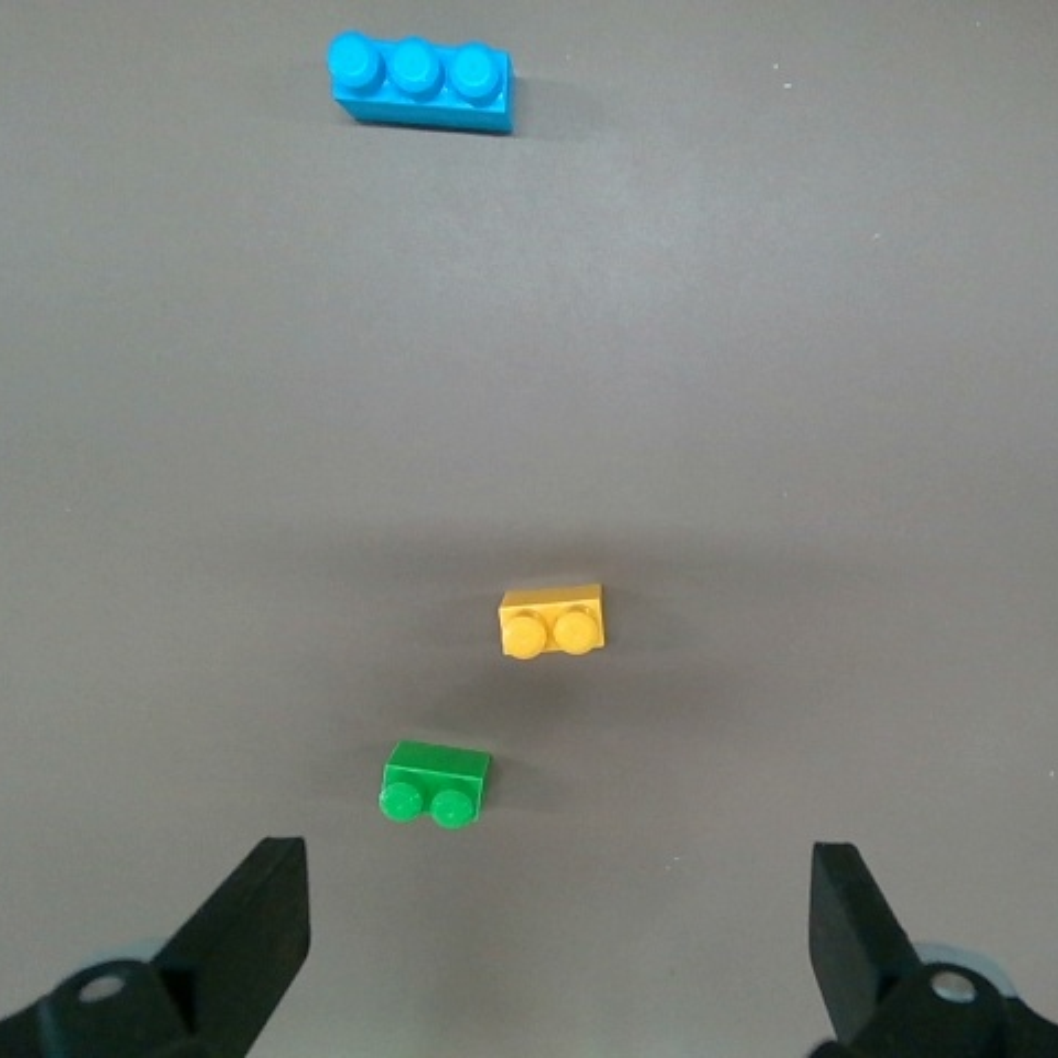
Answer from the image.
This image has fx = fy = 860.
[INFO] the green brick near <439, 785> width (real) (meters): 0.066
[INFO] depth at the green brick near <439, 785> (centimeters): 53.1
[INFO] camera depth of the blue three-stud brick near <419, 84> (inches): 17.6
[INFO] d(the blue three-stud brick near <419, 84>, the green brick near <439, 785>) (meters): 0.402
